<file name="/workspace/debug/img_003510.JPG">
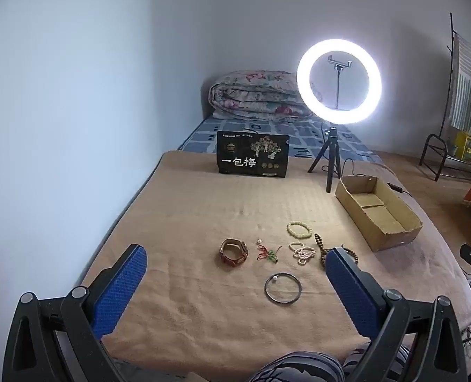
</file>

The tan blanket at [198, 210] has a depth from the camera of 56.7 cm.
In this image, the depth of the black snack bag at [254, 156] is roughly 69.4 cm.
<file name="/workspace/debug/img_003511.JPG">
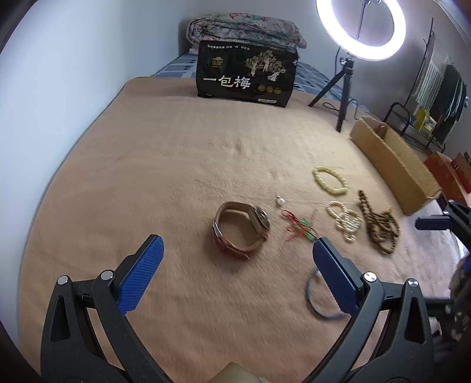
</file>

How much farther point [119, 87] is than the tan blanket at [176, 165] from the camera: 13.9 cm.
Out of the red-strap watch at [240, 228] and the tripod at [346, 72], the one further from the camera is the tripod.
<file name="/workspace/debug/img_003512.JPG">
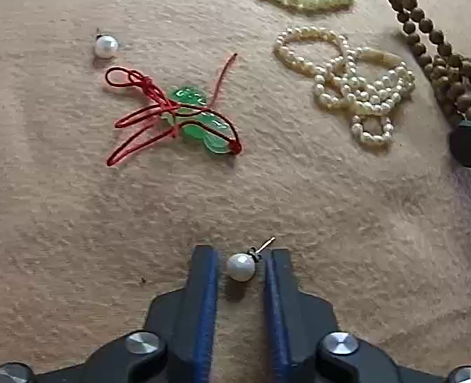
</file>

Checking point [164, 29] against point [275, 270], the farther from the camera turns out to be point [164, 29].
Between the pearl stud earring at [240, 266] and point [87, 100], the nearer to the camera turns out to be the pearl stud earring at [240, 266].
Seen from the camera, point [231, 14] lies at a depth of 17.9 cm.
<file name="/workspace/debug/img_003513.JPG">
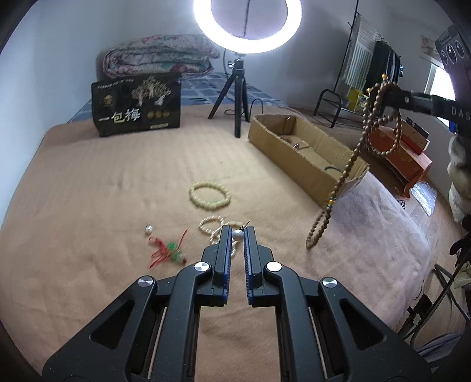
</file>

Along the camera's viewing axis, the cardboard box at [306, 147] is 45.6 cm out.
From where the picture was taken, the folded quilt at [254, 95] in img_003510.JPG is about 128.0 cm away.
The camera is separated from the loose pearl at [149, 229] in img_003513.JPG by 21.5 cm.
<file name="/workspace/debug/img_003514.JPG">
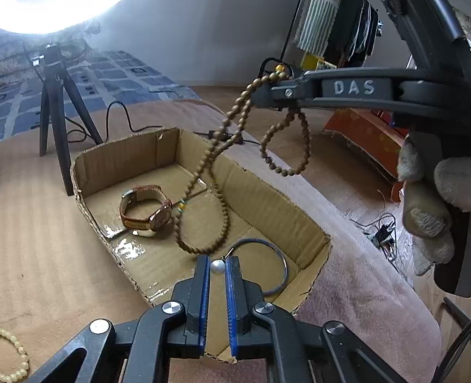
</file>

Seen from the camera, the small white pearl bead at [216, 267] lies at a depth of 15.1 cm.
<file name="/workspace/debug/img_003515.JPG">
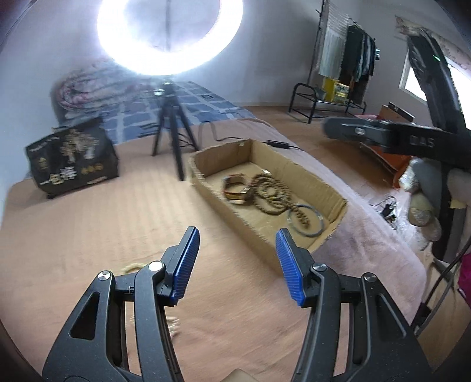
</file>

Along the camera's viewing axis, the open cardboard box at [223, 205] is 25.6 cm out.
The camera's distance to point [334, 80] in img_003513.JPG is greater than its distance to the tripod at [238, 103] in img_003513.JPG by 145.7 cm.
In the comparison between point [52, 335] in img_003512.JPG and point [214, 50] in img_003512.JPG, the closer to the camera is point [52, 335] in img_003512.JPG.
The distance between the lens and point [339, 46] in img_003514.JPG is 168.8 cm.
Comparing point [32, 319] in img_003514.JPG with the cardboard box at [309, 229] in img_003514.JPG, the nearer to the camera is point [32, 319] in img_003514.JPG.
